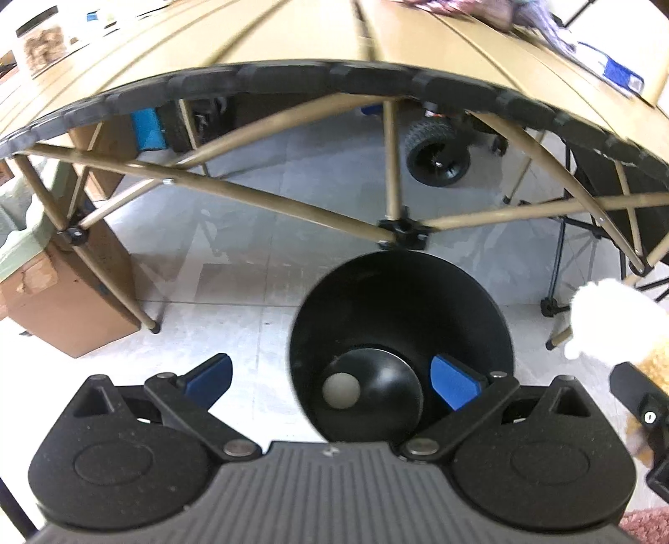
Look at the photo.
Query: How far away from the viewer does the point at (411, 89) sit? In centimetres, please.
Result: 9.1
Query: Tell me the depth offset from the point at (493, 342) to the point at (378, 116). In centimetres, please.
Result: 65.2
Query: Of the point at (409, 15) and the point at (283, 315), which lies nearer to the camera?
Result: point at (409, 15)
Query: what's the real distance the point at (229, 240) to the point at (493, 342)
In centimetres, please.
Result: 56.6
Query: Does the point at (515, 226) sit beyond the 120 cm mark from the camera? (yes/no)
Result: no
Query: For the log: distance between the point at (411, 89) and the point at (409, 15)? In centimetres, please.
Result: 13.5
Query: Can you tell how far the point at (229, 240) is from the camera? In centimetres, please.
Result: 66.5
